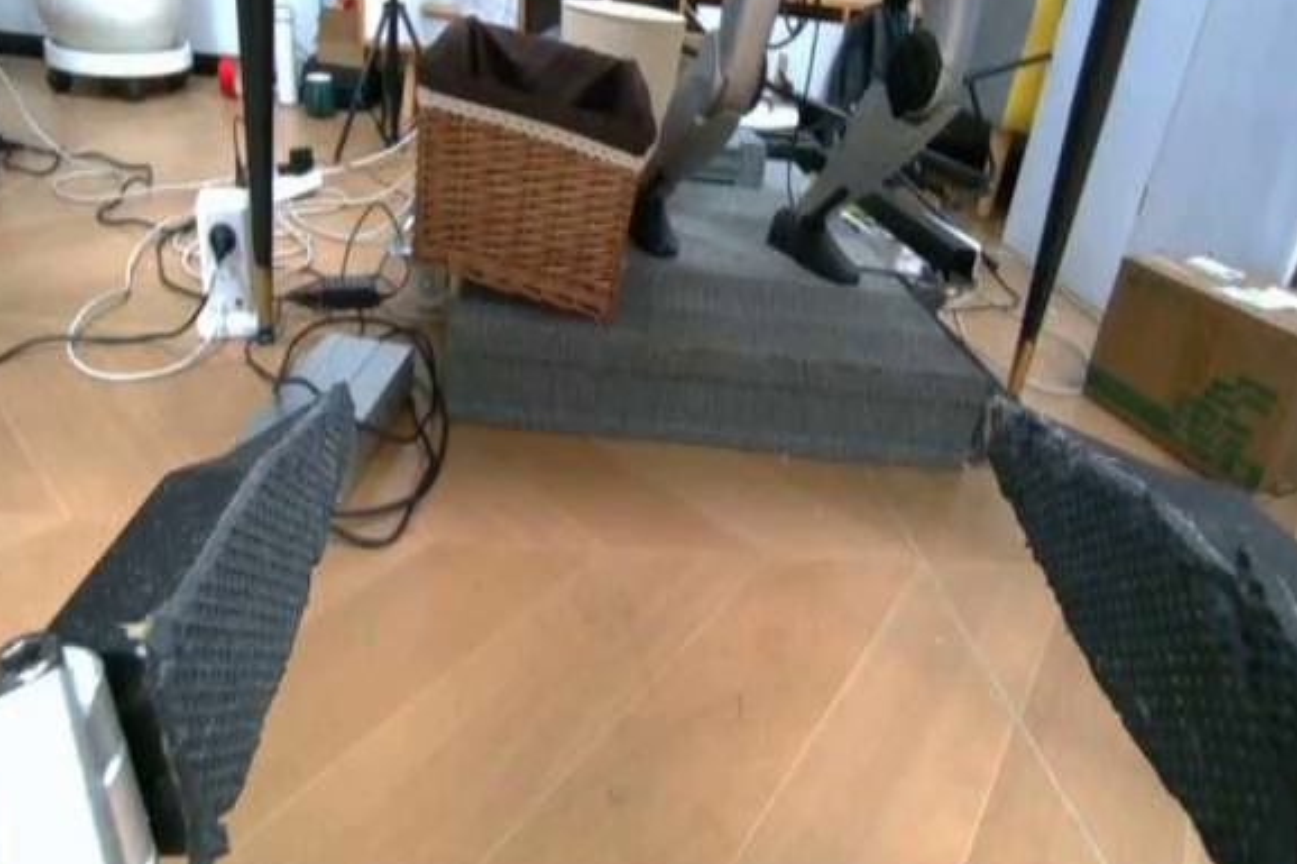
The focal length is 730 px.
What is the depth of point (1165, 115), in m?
1.468
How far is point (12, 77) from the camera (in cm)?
223.0
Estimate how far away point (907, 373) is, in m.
1.023
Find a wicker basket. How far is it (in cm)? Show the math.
Location: (528, 203)
Edge pixels: (418, 176), (625, 238)
Size in the image = √((625 - 418)² + (238 - 176)²) = 216 px
Physical size ≈ 28.4 cm
Distance from the camera = focal length × physical size / size in the image = 730 × 28.4 / 216 = 96.0 cm
